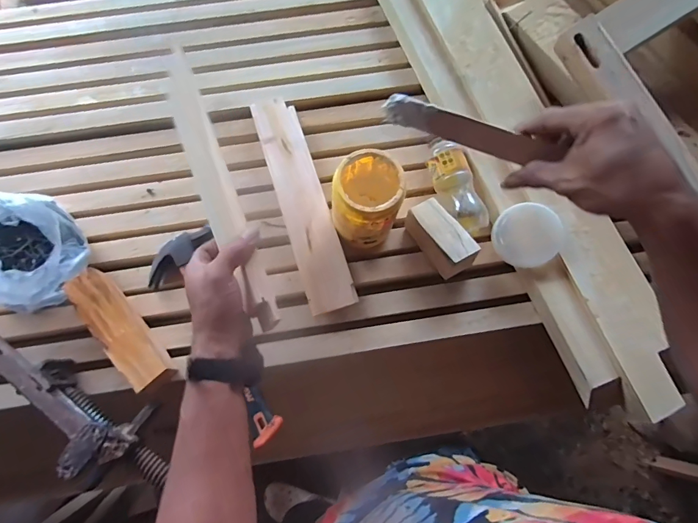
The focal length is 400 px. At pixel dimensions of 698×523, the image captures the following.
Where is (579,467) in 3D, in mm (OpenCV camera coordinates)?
(800, 721, 1454)

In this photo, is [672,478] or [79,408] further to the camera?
[672,478]

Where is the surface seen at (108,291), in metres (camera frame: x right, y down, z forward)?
(-0.334, 0.042, 0.542)

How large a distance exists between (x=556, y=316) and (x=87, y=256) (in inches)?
26.89

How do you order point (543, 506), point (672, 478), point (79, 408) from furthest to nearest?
point (672, 478), point (79, 408), point (543, 506)

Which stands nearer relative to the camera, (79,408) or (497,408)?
(79,408)

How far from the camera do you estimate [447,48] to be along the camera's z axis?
0.665 meters

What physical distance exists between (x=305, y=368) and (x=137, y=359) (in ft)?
0.875

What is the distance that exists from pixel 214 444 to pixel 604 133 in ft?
1.400

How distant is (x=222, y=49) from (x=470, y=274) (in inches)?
23.43

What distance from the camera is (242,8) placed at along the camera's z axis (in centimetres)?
75.2

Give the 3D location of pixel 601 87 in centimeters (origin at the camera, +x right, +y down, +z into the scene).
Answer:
(36.2, -25.1, 60.3)

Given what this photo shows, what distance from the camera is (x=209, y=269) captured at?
0.384 meters

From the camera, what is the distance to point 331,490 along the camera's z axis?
1.317 meters

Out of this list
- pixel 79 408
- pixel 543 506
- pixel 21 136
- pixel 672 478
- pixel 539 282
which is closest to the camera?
pixel 543 506

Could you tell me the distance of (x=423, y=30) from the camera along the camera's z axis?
679 millimetres

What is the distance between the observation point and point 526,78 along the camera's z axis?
66.1 centimetres

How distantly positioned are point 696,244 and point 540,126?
0.507ft

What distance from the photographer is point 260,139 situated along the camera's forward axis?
646 mm

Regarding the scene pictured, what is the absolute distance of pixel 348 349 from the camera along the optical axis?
58.8 centimetres

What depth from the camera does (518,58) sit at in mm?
676

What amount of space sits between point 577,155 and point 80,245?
63.5 cm

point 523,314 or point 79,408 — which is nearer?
point 79,408
